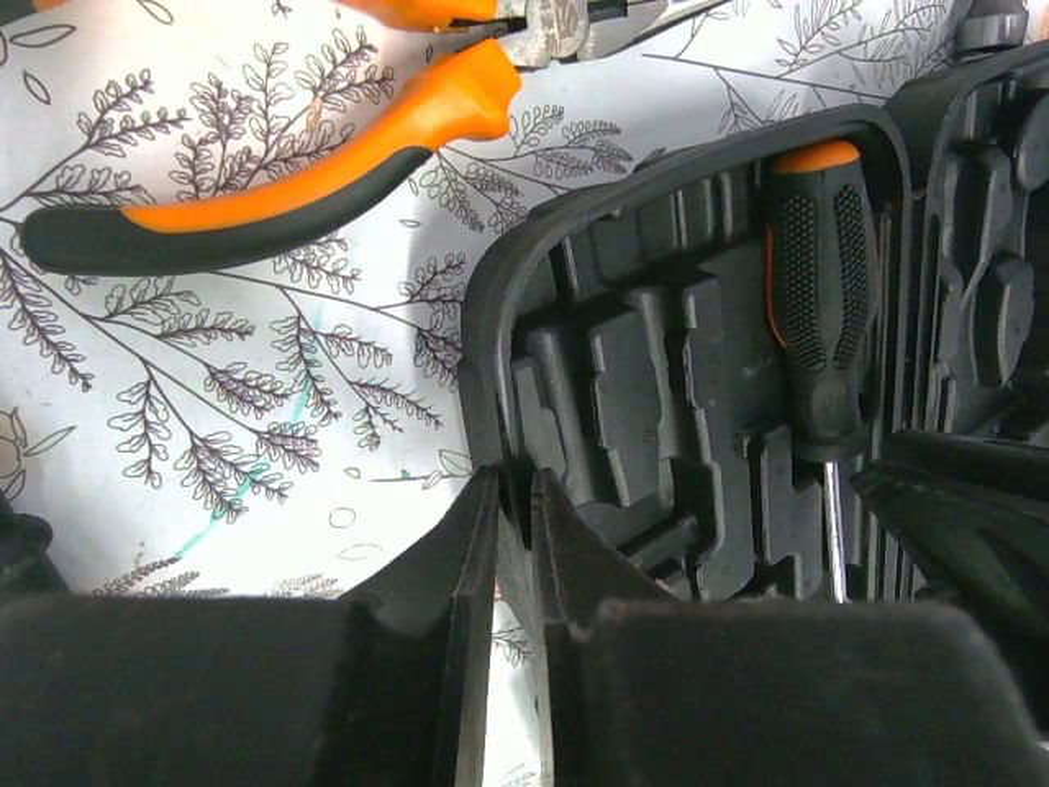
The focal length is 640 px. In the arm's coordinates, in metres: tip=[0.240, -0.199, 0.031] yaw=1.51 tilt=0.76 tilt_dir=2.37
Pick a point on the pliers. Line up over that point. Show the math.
Pliers: pixel (461, 99)
Spot straight below the gripper: (466, 448)
Error right in the image ~ -0.009 m
Error up in the image ~ 0.082 m
Image right, in the arm's axes = (cos(yaw), sin(yaw)) = (cos(1.51), sin(1.51)) = (0.061, 0.998)
Image up, in the arm's axes = (-sin(yaw), cos(yaw)) = (-0.998, 0.061)
Move = error right * image right + error up * image up = -0.009 * (0.061, 0.998) + 0.082 * (-0.998, 0.061) = (-0.082, -0.004) m
New position = tip + move = (0.240, -0.199) + (-0.082, -0.004) = (0.158, -0.203) m
Length of the move = sqrt((-0.082)**2 + (-0.004)**2) = 0.082 m
Lined up before the move (within 0.02 m)? 0.082 >= 0.02, so no
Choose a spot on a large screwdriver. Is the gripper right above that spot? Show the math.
Large screwdriver: pixel (821, 263)
Spot straight below the gripper: (466, 448)
Error right in the image ~ 0.090 m
Error up in the image ~ 0.047 m
Image right, in the arm's axes = (cos(yaw), sin(yaw)) = (cos(1.51), sin(1.51)) = (0.061, 0.998)
Image up, in the arm's axes = (-sin(yaw), cos(yaw)) = (-0.998, 0.061)
Move = error right * image right + error up * image up = 0.090 * (0.061, 0.998) + 0.047 * (-0.998, 0.061) = (-0.041, 0.093) m
New position = tip + move = (0.240, -0.199) + (-0.041, 0.093) = (0.199, -0.106) m
Length of the move = sqrt((-0.041)**2 + 0.093**2) = 0.102 m
Lined up (within 0.02 m)? 0.102 >= 0.02, so no
